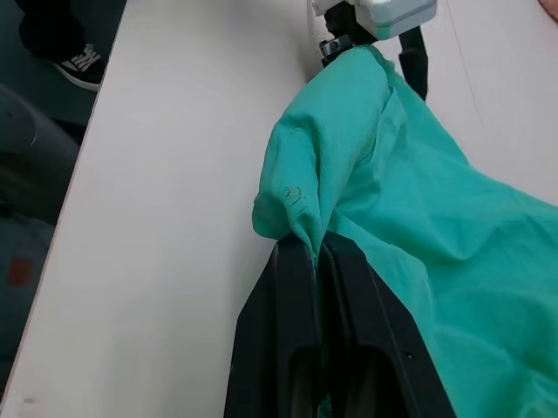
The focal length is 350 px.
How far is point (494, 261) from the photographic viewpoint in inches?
6.53

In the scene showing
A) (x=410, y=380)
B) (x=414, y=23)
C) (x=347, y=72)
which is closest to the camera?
(x=410, y=380)

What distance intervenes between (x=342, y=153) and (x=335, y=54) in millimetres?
180

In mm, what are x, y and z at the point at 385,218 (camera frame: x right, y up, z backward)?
(47, -4, -146)

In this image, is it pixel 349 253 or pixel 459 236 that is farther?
pixel 459 236

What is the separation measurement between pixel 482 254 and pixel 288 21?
25.9cm

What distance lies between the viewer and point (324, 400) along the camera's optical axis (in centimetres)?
6.7

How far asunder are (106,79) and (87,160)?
0.06 m

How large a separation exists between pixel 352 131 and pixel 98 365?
0.501 ft

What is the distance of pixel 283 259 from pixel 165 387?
0.13 m

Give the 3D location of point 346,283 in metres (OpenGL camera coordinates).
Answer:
(0.014, -0.015, -0.068)

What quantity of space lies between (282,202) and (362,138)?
5.3 centimetres

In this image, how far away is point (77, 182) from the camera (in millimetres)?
188

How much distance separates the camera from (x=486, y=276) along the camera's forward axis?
15.9 centimetres

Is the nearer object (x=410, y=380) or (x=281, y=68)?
(x=410, y=380)

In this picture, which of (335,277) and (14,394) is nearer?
(335,277)

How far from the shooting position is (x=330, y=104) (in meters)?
0.11

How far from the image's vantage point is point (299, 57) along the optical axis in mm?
295

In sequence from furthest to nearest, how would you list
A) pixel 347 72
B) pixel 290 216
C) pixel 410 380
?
1. pixel 347 72
2. pixel 290 216
3. pixel 410 380

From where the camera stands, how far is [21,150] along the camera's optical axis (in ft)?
1.01

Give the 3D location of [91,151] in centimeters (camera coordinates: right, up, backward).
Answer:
(-10.7, 3.3, -19.8)

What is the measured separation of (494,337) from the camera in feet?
0.47

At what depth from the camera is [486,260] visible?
16.6 centimetres
